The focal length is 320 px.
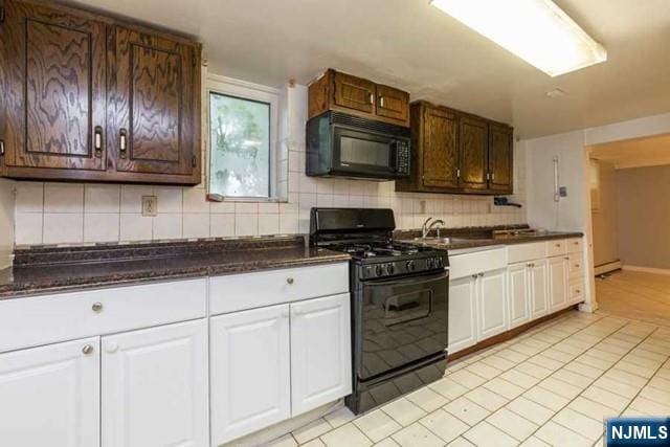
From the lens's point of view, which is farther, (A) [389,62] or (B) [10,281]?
(A) [389,62]

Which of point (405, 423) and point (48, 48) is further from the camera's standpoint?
point (405, 423)

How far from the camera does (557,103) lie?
2834mm

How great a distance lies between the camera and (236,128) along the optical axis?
231 centimetres

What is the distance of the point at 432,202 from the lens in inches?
127

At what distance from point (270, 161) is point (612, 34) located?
220cm

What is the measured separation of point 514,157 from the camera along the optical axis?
4137 mm

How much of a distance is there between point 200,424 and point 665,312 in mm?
4795

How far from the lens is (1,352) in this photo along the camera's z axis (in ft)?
3.51

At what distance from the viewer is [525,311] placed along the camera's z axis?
2961 mm

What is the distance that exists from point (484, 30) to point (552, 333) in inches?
111

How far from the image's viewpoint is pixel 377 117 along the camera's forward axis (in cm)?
234

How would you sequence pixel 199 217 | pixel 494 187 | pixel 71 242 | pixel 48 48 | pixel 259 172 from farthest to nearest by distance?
pixel 494 187, pixel 259 172, pixel 199 217, pixel 71 242, pixel 48 48

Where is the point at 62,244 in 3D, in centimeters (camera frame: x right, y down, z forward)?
(-139, 11, 163)

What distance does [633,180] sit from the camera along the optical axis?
6270mm

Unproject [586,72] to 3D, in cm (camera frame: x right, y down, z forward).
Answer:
(176, -105, 224)

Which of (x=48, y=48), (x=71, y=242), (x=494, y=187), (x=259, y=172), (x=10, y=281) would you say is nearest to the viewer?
(x=10, y=281)

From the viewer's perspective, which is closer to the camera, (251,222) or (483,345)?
(251,222)

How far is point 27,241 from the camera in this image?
1.56m

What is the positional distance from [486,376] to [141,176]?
251 centimetres

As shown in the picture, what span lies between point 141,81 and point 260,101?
0.92m

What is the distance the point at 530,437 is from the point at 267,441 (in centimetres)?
134

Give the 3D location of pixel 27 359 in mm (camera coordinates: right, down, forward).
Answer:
(-1063, 471, 1108)
